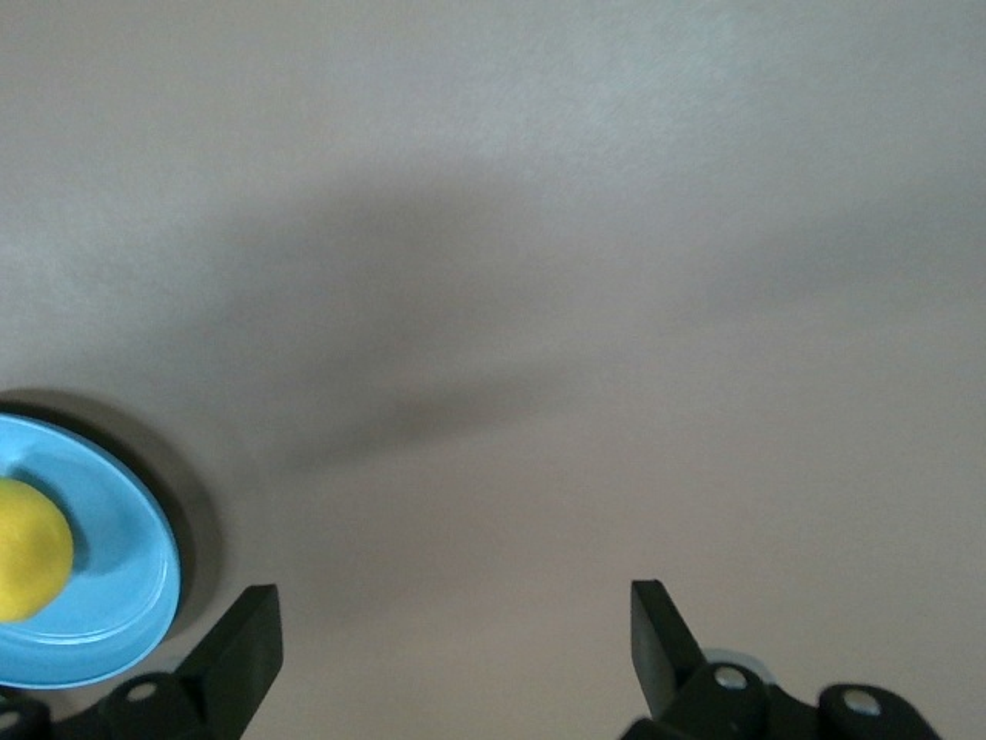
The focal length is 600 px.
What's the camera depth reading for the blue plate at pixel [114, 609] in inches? Approx. 15.5 inches.
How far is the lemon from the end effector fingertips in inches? Approx. 12.2 inches.
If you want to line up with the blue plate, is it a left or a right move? Left.
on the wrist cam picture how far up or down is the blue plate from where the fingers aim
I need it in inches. 4.9 inches down.
